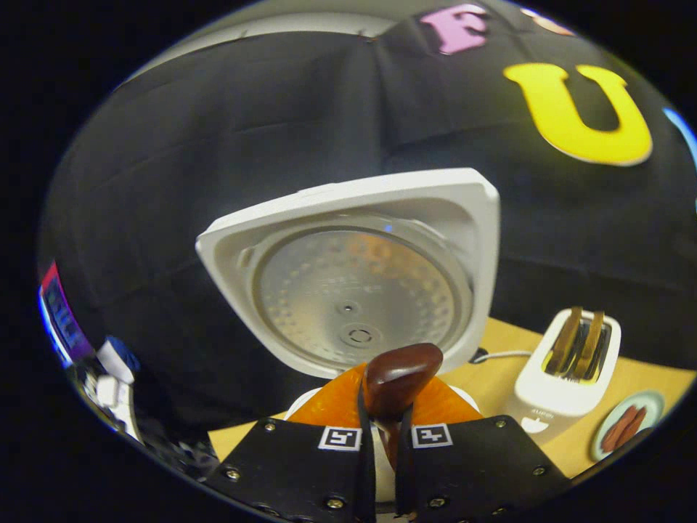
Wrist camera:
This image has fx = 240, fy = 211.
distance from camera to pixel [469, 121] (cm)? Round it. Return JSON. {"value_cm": 39}
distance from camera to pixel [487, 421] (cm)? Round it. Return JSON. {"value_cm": 5}
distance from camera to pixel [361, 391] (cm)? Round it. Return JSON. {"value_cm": 10}
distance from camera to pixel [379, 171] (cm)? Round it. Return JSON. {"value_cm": 59}
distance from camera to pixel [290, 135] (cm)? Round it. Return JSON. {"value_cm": 65}
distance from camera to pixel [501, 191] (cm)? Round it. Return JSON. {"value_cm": 42}
